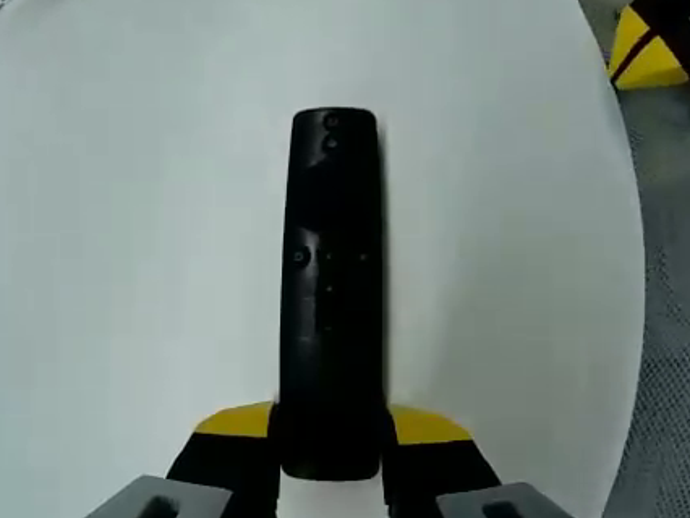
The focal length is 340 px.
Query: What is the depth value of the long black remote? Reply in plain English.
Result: Close to 10.4 centimeters.
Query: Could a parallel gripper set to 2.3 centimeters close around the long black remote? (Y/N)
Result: N
